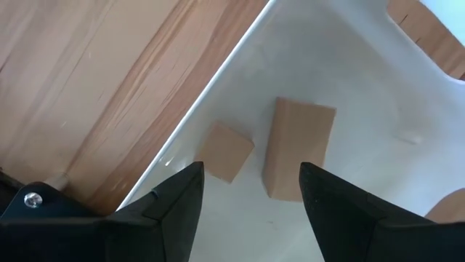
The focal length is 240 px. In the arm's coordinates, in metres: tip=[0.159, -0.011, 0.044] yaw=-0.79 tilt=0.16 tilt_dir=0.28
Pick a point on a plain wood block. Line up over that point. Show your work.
Plain wood block: at (302, 120)
Going straight down, the gripper lands at: (243, 146)
Offset right in the picture ≈ 0.033 m
Offset up in the picture ≈ 0.019 m
Picture right, in the arm's axes = (cos(yaw), sin(yaw)) = (cos(-0.79), sin(-0.79)) = (0.704, -0.710)
Picture up, in the arm's axes = (-sin(yaw), cos(yaw)) = (0.710, 0.704)
Move = offset right × picture right + offset up × picture up = 0.033 × (0.704, -0.710) + 0.019 × (0.710, 0.704) = (0.037, -0.010) m
Goal = tip + move = (0.159, -0.011) + (0.037, -0.010) = (0.196, -0.021) m
Length of the move = √(0.037² + (-0.010)²) = 0.038 m
Lined up already (within 0.02 m)? 0.038 ≥ 0.02, so no
